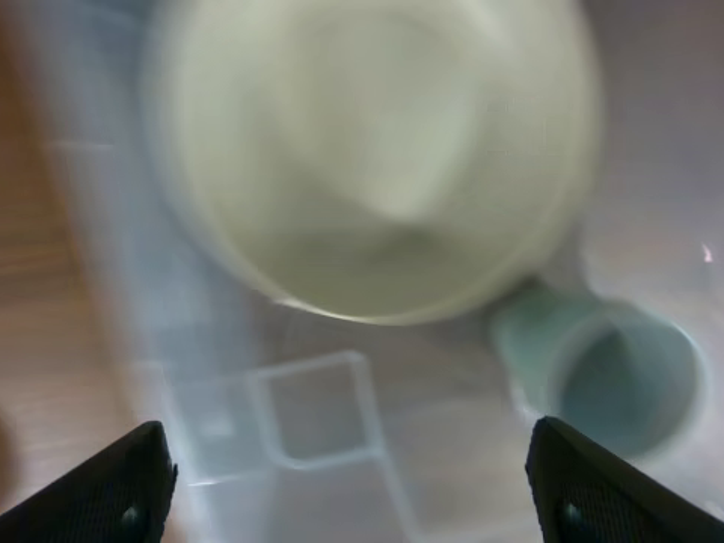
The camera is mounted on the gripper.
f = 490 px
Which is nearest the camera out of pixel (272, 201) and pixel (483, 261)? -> Pixel (272, 201).
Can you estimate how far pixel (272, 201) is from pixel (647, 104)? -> Approximately 24cm.
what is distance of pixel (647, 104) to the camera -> Approximately 31cm.
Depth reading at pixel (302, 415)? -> Approximately 33cm.
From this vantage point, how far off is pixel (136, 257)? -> Approximately 30cm.
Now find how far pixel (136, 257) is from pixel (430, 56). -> Approximately 21cm.
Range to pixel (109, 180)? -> Approximately 29cm.
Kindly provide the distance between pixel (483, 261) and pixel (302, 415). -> Approximately 16cm.
